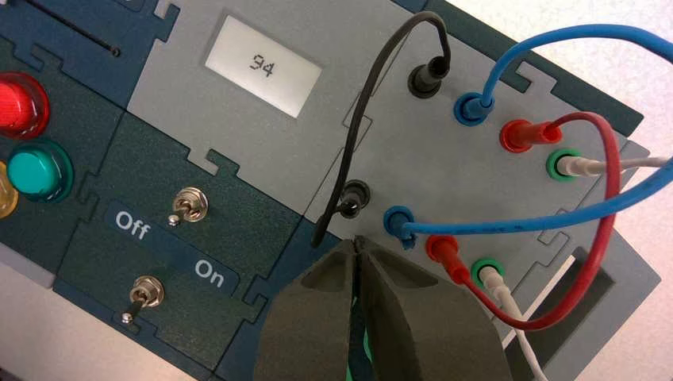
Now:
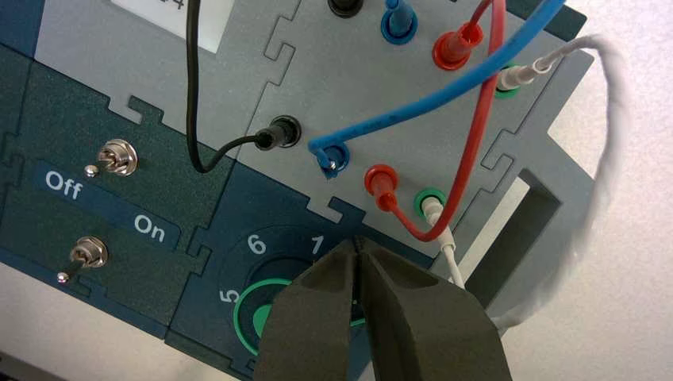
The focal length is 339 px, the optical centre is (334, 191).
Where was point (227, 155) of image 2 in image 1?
[296, 211]
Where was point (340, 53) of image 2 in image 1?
[413, 128]
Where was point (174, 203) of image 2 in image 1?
[238, 252]
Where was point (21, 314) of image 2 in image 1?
[42, 338]
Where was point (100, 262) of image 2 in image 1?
[156, 302]
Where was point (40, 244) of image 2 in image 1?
[98, 279]
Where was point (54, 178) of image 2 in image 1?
[124, 218]
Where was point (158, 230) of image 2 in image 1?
[217, 276]
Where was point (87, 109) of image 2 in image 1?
[167, 158]
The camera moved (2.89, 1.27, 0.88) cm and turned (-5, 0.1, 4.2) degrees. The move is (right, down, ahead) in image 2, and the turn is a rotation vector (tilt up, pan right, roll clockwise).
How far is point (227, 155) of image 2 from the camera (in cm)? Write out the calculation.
Same point in image 1: (296, 211)
Lens distortion: small
Corrected for the turn = (296, 211) rotated by (5, -0.1, -4.2) degrees = (296, 184)
Parallax in x = 296 - 227 = 69 px
Pixels from centre = 296 - 334 = -38 px
Depth = (focal length · move right - pixels from centre · move ahead) / parallax = (339 · 2.89 - (-38) · 0.88) / 69 = (979.71 - (-33.44)) / 69 = 1013.15 / 69 = 14.7 cm
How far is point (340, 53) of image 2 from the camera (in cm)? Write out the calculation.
Same point in image 1: (413, 128)
Lens distortion: small
Corrected for the turn = (413, 128) rotated by (5, -0.1, -4.2) degrees = (408, 91)
Parallax in x = 408 - 340 = 68 px
Pixels from centre = 408 - 334 = 74 px
Depth = (focal length · move right - pixels from centre · move ahead) / parallax = (339 · 2.89 - 74 · 0.88) / 68 = (979.71 - 65.12) / 68 = 914.59 / 68 = 13.4 cm
